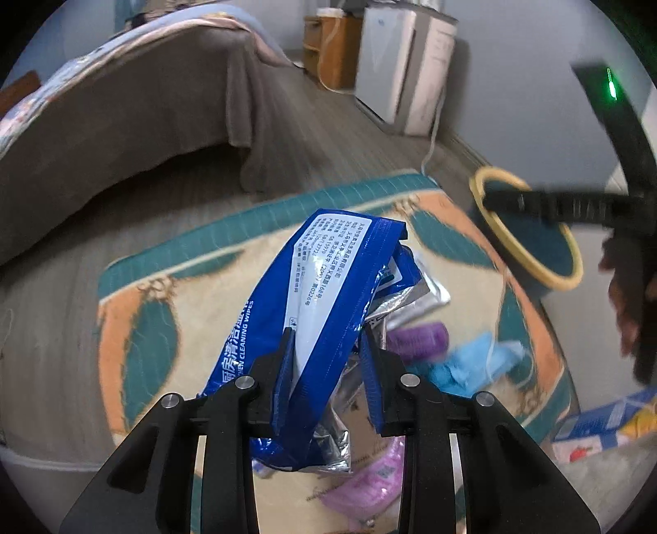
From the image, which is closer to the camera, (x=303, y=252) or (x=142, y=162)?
(x=303, y=252)

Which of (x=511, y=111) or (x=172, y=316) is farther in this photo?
(x=511, y=111)

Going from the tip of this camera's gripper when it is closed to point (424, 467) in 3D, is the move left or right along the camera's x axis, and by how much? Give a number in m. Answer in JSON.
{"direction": "right", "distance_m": 0.022}

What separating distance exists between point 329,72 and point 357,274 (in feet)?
5.164

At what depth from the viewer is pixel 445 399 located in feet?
0.222

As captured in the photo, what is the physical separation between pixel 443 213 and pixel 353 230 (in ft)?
0.829

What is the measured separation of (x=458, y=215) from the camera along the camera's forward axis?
0.327 m

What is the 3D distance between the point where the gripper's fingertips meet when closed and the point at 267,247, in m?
0.170

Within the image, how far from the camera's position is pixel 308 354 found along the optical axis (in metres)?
0.101

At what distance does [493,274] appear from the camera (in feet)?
0.896

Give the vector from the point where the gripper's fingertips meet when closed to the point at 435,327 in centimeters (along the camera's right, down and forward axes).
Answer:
(9.6, 1.6, 8.0)

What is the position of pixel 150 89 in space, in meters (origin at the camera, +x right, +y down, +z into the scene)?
(-0.422, -0.429, 0.363)

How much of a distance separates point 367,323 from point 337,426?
0.170ft

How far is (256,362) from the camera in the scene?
0.086m

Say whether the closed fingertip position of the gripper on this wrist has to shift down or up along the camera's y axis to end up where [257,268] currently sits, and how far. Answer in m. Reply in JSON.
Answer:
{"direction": "up", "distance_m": 0.038}

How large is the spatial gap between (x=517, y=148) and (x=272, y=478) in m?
1.029

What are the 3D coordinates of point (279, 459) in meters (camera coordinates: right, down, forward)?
(-0.021, 0.081, 0.086)

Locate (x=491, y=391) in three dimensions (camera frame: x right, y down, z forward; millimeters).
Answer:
(167, 124, 199)

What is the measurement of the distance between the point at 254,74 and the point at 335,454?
0.666m

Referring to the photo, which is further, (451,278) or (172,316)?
(451,278)

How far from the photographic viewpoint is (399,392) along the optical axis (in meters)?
0.071

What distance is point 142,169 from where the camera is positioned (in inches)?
20.05

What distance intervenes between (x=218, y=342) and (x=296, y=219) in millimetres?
164

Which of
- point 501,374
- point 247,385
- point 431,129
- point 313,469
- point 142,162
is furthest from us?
point 431,129

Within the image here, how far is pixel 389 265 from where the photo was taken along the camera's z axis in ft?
0.419

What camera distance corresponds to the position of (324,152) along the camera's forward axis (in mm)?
804

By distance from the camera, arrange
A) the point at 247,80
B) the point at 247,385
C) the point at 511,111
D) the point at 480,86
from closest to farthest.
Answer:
the point at 247,385
the point at 247,80
the point at 511,111
the point at 480,86
